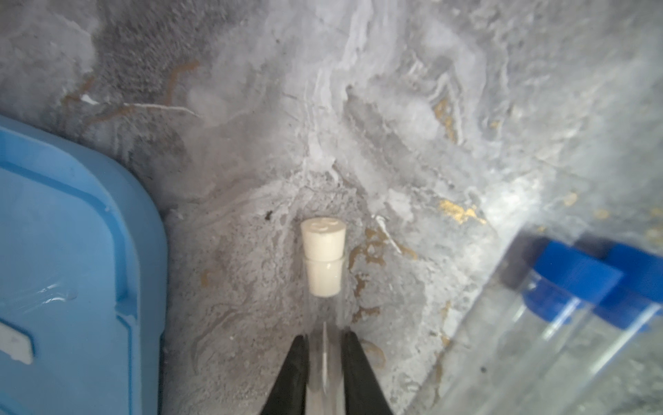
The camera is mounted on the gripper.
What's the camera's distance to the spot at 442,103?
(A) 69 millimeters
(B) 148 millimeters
A
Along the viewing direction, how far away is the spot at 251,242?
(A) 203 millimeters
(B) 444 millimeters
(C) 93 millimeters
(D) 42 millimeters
C
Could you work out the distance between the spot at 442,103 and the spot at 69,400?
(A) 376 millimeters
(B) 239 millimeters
B
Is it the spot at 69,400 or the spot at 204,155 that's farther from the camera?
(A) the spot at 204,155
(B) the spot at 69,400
B
